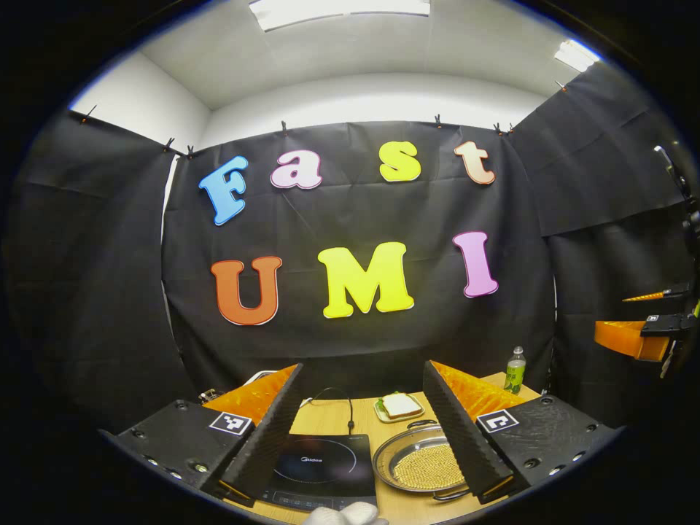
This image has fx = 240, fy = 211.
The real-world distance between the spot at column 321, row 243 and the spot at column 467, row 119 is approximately 118.4 cm.
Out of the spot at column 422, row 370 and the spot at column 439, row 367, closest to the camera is the spot at column 439, row 367.
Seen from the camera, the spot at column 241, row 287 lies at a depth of 82.4 cm.
